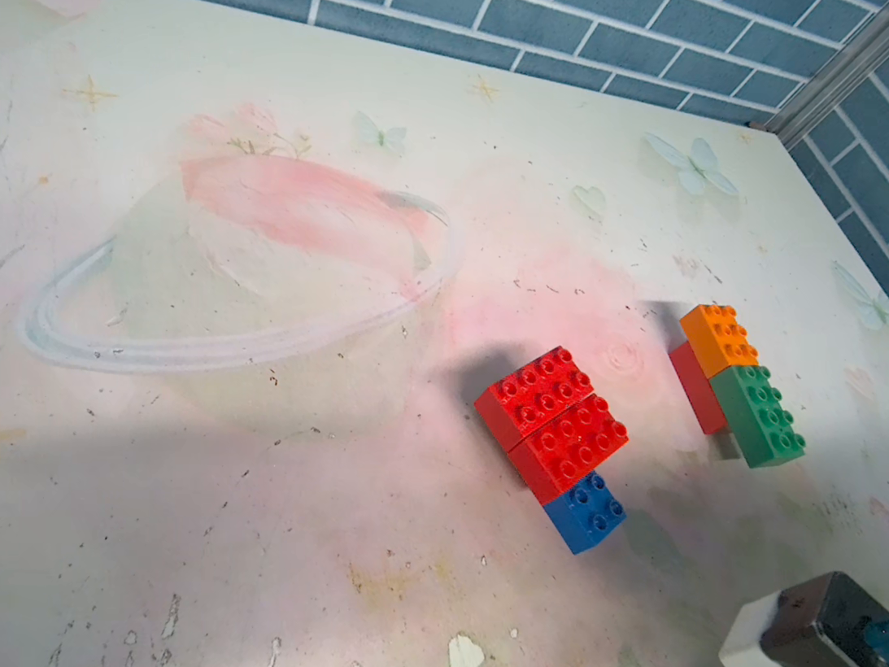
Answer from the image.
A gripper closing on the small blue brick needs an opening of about 3.4 cm.
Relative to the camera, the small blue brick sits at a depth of 28.9 cm.
